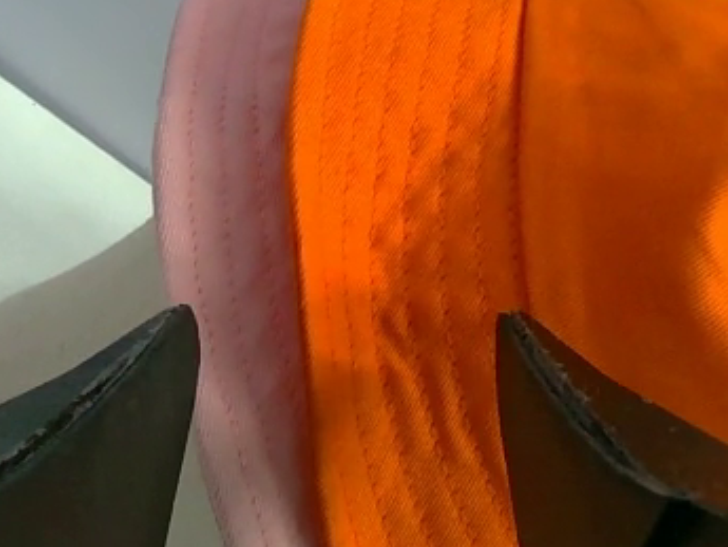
**After turning the printed photo 360 degrees, which side of the orange hat at (712, 180) is the pink brim at (220, 184) on, right or left? Answer in JSON.**
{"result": "left"}

**Between the pink brim at (220, 184) and the orange hat at (712, 180), which would max() with key set to pixel x return, the pink brim at (220, 184) or the orange hat at (712, 180)? Answer in JSON.**
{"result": "the orange hat"}

